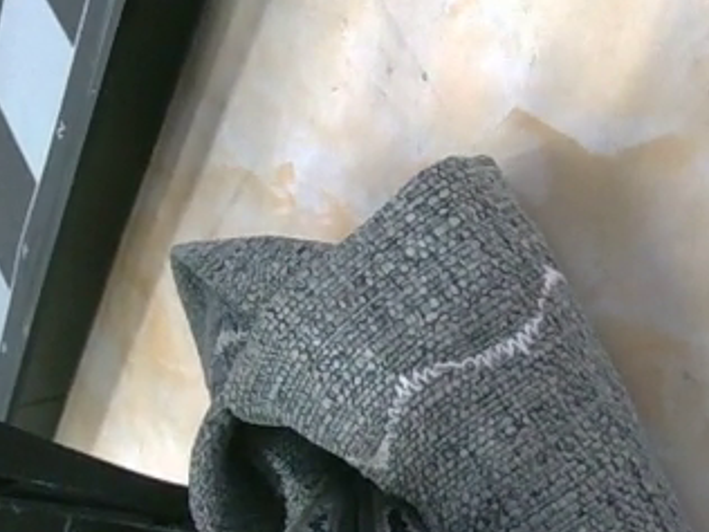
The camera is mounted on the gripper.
Of the spot at (81, 519) and the spot at (247, 81), which lies nearer to the camera? Reply in plain English.
Answer:
Going with the spot at (81, 519).
How far away from the viewer does the spot at (45, 445) sit? (in centimetres) Reply in plain English.
Answer:
The spot at (45, 445) sits about 14.8 cm away.
Depth reading at the spot at (384, 147)? (in centimetres) Reply in plain English.
Answer:
I'd say 15.7 cm.
Estimate depth: the spot at (656, 176). (in centimetres) Reply in plain English.
Answer:
Roughly 11.7 cm.
Depth estimate for the spot at (234, 472), please. (in centimetres) Reply in plain English.
Answer:
Close to 13.8 cm.
Calculate the distance from the spot at (658, 326) to the spot at (45, 445). (in centimetres) Reply in plain English.
Answer:
They're about 9.2 cm apart.
what depth is the spot at (658, 326) at
(in centimetres) Reply in plain English.
Answer:
It's about 11.8 cm away.
Now find how far the spot at (234, 472) is from the spot at (247, 81). (in centimetres) Reply in plain English.
Answer:
About 8.0 cm apart.
